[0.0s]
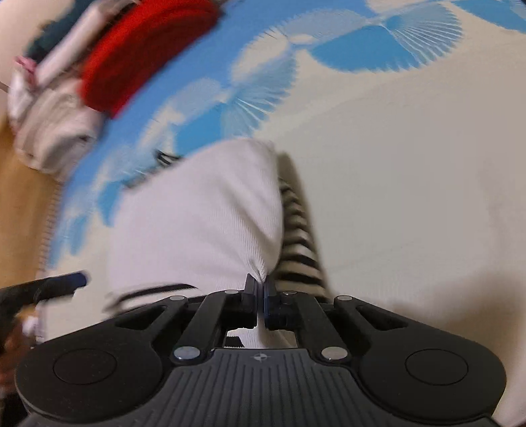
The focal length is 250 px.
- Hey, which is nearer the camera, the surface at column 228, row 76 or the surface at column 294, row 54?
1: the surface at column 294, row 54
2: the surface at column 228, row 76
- 1
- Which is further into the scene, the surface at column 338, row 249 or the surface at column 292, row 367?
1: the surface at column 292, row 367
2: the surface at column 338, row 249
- 2
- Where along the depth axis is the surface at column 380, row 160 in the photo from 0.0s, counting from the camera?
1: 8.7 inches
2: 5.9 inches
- 1
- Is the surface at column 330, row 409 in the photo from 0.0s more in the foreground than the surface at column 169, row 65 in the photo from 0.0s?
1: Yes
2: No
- 1
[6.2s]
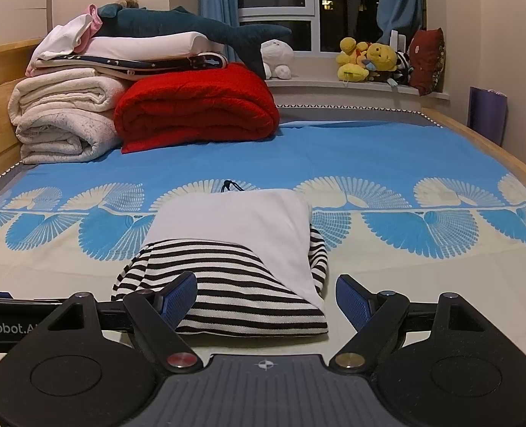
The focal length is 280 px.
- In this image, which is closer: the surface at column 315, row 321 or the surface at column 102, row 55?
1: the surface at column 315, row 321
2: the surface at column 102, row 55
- 1
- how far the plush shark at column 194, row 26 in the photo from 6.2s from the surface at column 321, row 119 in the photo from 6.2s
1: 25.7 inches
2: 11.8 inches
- 1
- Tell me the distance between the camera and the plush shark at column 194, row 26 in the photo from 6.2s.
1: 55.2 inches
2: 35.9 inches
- 2
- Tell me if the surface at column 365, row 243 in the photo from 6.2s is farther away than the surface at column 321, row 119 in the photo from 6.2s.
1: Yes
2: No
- 2
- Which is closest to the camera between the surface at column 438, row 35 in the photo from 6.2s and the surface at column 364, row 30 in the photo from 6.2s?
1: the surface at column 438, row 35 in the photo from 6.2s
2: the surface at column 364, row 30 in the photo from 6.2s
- 1
